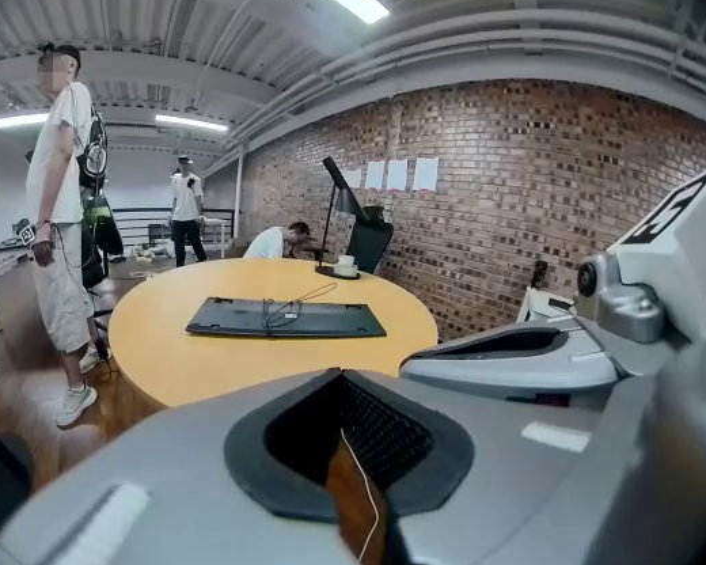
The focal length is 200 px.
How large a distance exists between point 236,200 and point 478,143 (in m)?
4.945

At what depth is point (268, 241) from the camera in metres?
1.858

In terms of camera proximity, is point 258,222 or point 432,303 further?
point 258,222

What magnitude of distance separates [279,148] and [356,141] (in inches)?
74.72

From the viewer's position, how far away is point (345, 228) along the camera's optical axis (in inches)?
93.49

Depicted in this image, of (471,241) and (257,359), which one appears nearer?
(257,359)

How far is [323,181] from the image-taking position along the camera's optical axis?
2.519 meters

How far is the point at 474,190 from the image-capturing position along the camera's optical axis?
144.3 cm

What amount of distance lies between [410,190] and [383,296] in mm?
1449

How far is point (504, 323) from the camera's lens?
1439 millimetres

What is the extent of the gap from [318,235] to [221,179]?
3997 millimetres

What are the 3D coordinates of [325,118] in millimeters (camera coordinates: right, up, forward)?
(-354, 2258, 2329)

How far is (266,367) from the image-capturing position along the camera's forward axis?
323mm

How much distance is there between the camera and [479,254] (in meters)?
1.503

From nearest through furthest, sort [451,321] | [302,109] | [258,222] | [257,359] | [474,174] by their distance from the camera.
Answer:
[257,359] → [474,174] → [451,321] → [302,109] → [258,222]

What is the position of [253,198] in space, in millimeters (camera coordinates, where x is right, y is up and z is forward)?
(-2169, 1824, 3962)

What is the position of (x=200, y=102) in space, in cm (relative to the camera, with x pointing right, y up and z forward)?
(-275.1, 329.0, 236.1)

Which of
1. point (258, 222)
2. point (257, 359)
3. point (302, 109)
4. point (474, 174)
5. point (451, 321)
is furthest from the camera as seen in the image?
point (258, 222)

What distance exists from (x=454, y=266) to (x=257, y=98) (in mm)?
3479

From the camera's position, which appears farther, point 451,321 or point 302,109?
point 302,109

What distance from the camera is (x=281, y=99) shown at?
2.129 metres

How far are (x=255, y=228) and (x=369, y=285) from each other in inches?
155.85

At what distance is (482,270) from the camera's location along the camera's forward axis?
1508 millimetres
